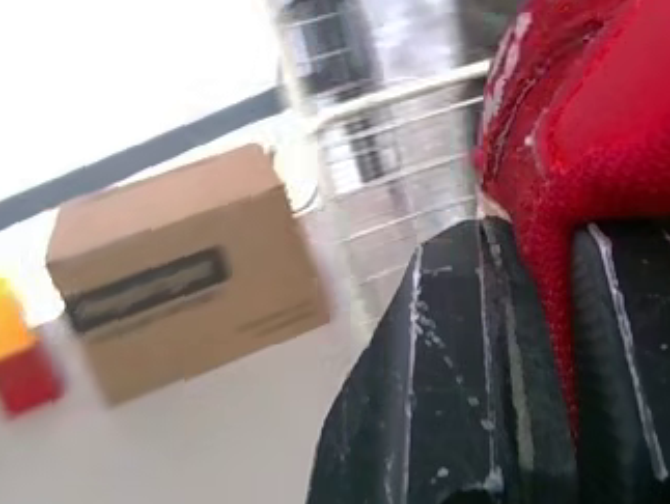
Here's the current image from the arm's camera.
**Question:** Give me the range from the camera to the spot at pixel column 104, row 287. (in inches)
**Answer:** 18.7 in

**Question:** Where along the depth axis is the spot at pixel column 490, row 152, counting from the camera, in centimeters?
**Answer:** 9.4 cm

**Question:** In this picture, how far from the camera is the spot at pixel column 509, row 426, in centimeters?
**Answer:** 6.1 cm

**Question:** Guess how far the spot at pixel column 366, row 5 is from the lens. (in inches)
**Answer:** 8.5 in

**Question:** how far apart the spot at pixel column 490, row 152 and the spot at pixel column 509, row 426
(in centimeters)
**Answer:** 4.2 cm

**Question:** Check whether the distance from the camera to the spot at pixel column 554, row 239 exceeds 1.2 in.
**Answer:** Yes

